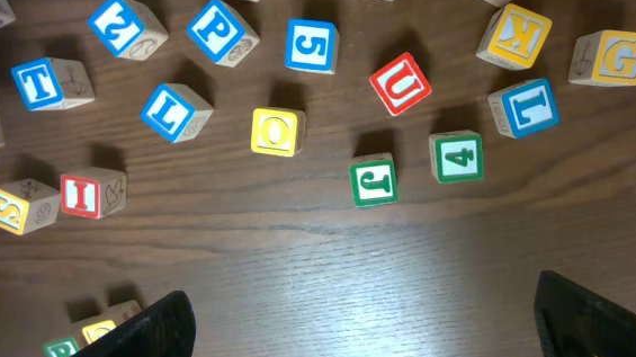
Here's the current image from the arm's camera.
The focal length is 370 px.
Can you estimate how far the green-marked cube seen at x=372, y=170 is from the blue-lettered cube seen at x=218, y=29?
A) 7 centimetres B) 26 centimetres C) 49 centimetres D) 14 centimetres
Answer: D)
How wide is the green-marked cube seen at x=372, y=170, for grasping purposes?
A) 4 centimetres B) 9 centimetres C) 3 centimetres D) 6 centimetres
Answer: C)
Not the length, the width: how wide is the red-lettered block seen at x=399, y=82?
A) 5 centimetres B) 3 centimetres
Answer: B)
